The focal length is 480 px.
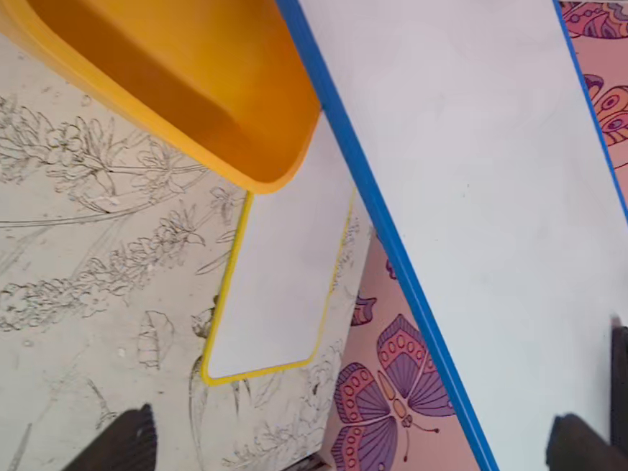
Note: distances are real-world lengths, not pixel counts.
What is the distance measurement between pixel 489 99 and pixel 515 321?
9.8 cm

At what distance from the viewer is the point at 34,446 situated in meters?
0.32

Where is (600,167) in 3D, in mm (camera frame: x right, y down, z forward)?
(184, -41, 294)

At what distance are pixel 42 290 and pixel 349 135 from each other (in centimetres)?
22.0

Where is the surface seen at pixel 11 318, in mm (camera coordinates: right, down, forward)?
(-163, 40, 288)

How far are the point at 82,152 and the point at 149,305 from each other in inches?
4.75

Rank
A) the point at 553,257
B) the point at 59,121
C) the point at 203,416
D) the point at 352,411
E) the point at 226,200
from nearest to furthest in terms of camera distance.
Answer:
the point at 553,257 < the point at 59,121 < the point at 226,200 < the point at 203,416 < the point at 352,411

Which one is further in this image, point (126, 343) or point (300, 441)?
point (300, 441)

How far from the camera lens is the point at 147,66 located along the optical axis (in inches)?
12.29

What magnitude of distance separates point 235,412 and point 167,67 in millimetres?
317

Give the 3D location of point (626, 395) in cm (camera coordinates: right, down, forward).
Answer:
(17.4, 8.1, 26.7)

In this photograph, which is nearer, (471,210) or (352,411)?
(471,210)

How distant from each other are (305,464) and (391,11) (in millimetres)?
627

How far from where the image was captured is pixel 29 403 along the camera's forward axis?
0.31 m

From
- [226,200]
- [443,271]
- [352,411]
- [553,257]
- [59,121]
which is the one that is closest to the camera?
[443,271]

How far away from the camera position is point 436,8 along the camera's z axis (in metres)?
0.20

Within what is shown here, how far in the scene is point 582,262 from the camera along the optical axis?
0.27 m

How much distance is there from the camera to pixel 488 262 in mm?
211

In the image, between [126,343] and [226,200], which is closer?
[126,343]

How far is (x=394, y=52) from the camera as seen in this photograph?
0.596 feet

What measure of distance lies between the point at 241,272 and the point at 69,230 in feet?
0.58

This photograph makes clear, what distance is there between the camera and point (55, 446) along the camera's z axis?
0.34 m

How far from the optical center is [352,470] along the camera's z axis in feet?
2.40
